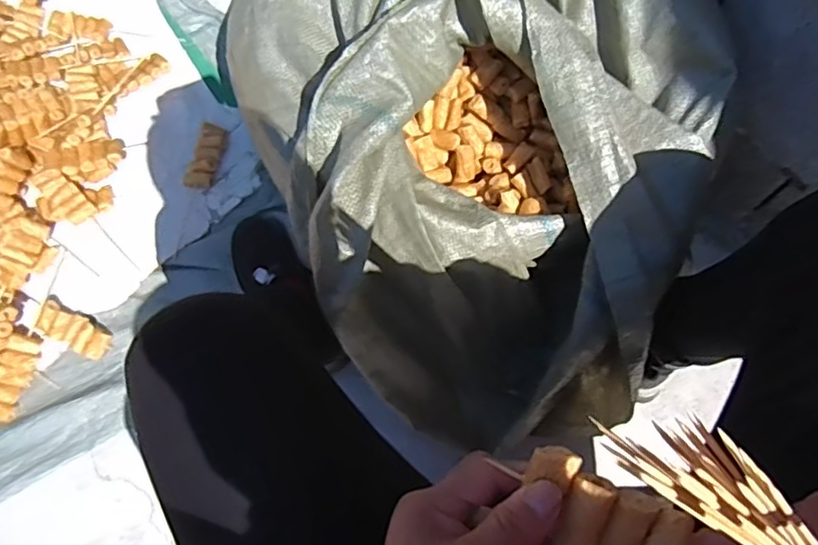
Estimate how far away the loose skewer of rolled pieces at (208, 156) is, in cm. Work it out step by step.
Opposite edges: (217, 124), (195, 189)
Physical size ≈ 10.4 cm
Apparent size = √((217 - 195)² + (189 - 124)²) = 69 px
Focal length ≈ 590 px
Depth = focal length · physical size / apparent size = 590 · 10.4 / 69 = 88.9 cm
